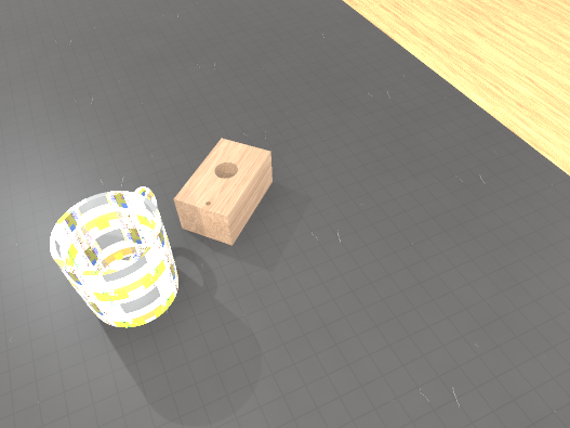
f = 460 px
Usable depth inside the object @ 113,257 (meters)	0.09
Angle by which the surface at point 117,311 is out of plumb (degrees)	2
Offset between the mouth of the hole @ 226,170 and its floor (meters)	0.02
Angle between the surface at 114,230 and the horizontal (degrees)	88
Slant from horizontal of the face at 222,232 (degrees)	90
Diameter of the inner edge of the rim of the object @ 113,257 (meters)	0.09
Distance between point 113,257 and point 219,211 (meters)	0.12
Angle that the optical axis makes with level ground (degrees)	48
